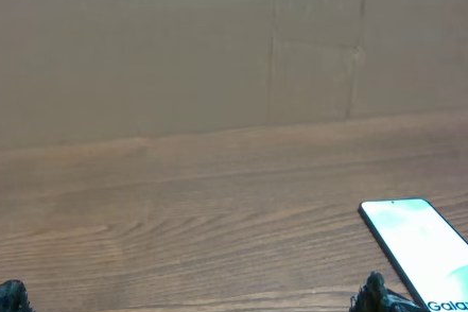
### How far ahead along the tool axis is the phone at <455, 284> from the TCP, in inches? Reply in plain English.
To be level with the phone at <455, 284>, the gripper must still advance 5.7 in.

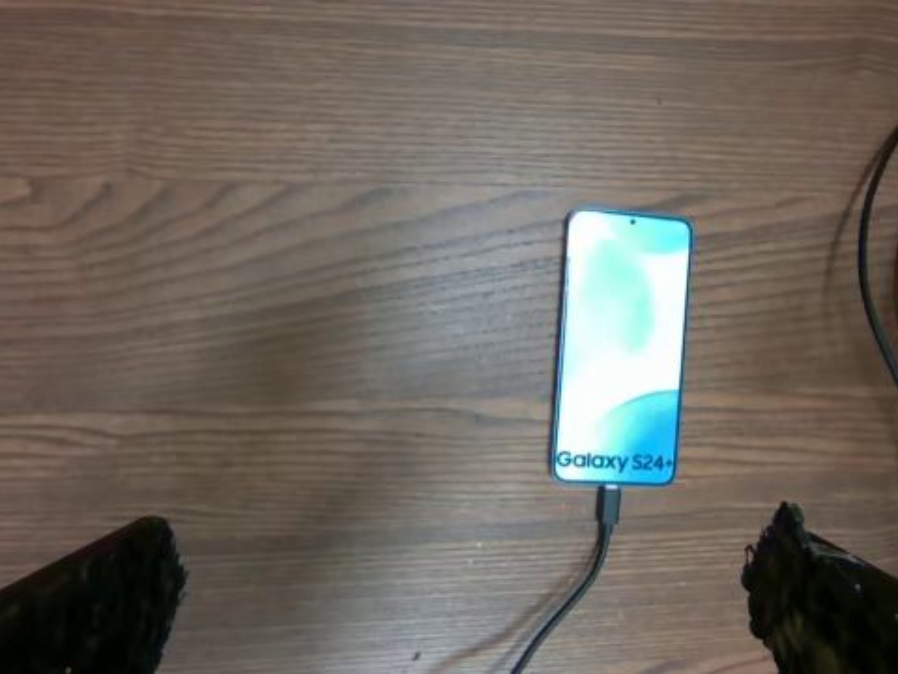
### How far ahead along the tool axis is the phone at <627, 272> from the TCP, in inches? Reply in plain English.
To be level with the phone at <627, 272>, the gripper must still advance 10.3 in.

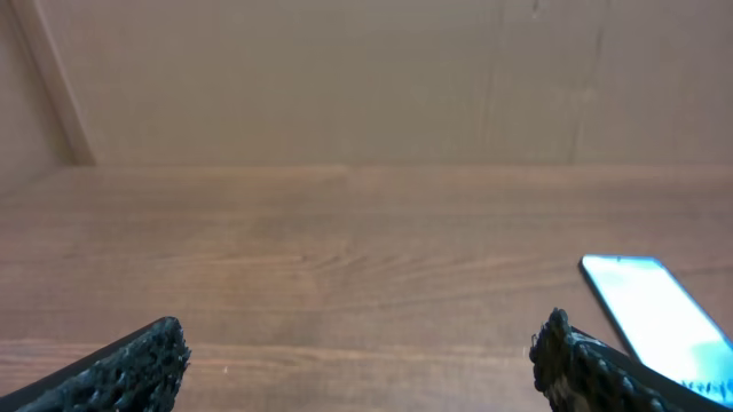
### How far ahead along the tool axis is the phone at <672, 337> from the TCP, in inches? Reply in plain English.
To be level with the phone at <672, 337>, the gripper must still advance 5.7 in.

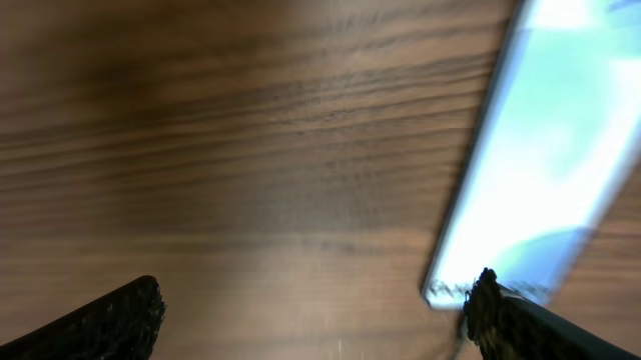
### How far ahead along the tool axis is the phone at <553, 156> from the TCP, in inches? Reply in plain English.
To be level with the phone at <553, 156>, the gripper must still advance 2.4 in.

